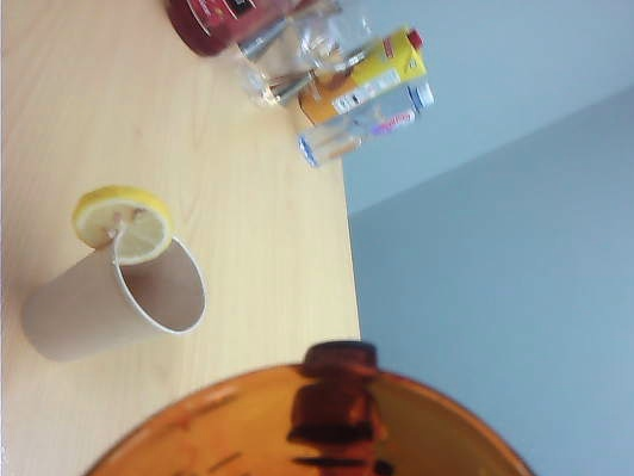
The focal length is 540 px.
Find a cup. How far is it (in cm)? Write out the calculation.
Position in the image: (104, 304)
Opposite edges: (100, 249), (122, 344)
Size in pixels = sqrt((122 - 100)^2 + (344 - 249)^2) = 98 px
Actual size: about 6.1 cm
Distance from the camera = focal length * actual size / size in pixels = 540 * 6.1 / 98 = 33.6 cm
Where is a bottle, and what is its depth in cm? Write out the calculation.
Position in the image: (396, 107)
Opposite edges: (303, 153), (431, 92)
Size in pixels = sqrt((431 - 303)^2 + (153 - 92)^2) = 142 px
Actual size: about 23.9 cm
Distance from the camera = focal length * actual size / size in pixels = 540 * 23.9 / 142 = 90.9 cm
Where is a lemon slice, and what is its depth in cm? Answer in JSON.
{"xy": [131, 211], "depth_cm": 32.1}
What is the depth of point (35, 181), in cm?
39.8
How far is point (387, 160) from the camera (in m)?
2.59
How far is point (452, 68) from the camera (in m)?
2.26
